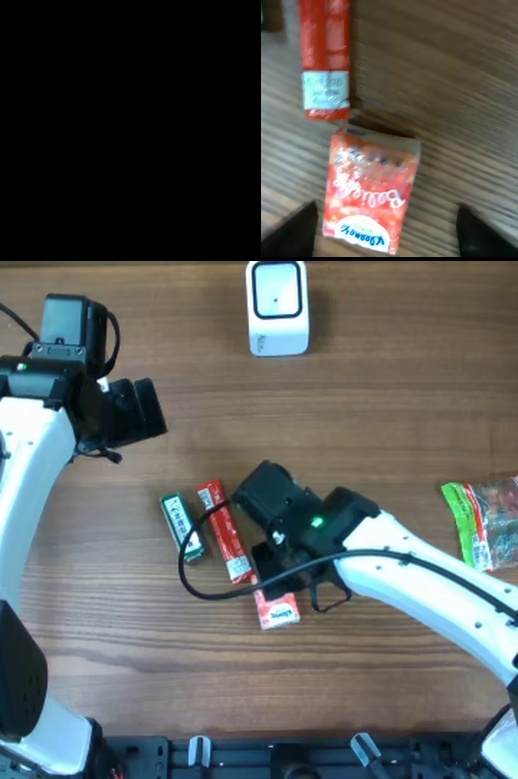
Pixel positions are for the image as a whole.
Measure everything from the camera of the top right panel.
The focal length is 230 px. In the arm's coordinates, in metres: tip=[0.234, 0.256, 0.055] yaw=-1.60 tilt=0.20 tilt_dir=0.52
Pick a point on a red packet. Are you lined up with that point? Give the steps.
Red packet: pixel (371, 188)
Going straight down, the gripper lands at: (393, 174)
Gap right in the image ~ -0.012 m
Gap up in the image ~ -0.009 m
Image right, in the arm's axes = (cos(yaw), sin(yaw)) = (cos(-1.60), sin(-1.60)) = (-0.029, -1.000)
Image up, in the arm's axes = (-sin(yaw), cos(yaw)) = (1.000, -0.029)
Move = gap right * image right + gap up * image up = -0.012 * (-0.029, -1.000) + (-0.009) * (1.000, -0.029) = (-0.009, 0.012) m
Goal = tip + move = (0.234, 0.256) + (-0.009, 0.012) = (0.225, 0.268) m
Length of the move = sqrt((-0.009)**2 + 0.012**2) = 0.015 m
Lined up (within 0.02 m)? 0.015 < 0.02, so yes
